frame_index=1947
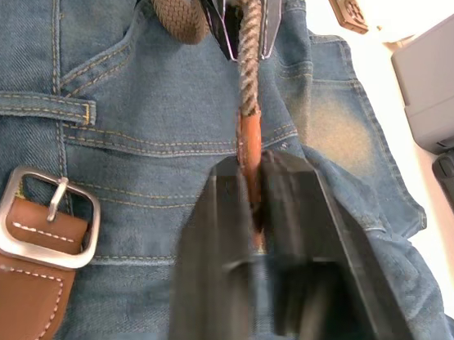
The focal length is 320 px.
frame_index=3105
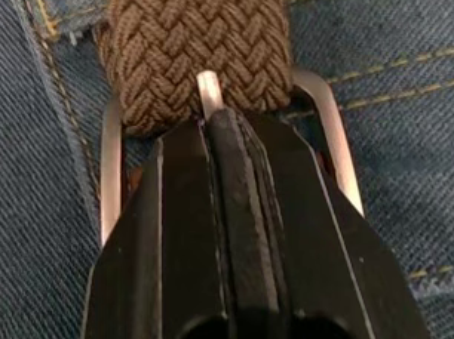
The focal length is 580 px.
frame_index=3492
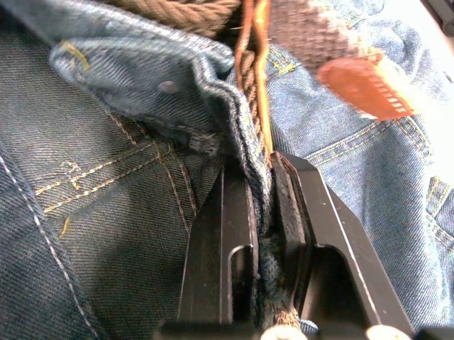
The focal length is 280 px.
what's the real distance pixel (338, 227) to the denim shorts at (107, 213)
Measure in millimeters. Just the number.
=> 68
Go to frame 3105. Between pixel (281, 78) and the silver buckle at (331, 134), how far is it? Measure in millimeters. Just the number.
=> 11
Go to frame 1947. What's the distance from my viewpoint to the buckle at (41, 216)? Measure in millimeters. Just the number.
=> 127
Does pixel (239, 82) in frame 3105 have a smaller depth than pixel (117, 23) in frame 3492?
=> No
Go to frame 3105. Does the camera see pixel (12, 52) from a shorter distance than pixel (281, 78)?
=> No
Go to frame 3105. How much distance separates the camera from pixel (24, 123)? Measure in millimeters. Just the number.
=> 104
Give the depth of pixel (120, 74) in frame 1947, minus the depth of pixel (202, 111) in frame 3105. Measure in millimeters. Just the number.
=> 111
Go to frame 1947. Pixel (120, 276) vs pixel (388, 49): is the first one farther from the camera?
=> No
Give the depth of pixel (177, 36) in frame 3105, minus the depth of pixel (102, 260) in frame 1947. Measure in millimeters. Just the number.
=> -65
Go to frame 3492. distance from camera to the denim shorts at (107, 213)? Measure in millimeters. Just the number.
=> 88
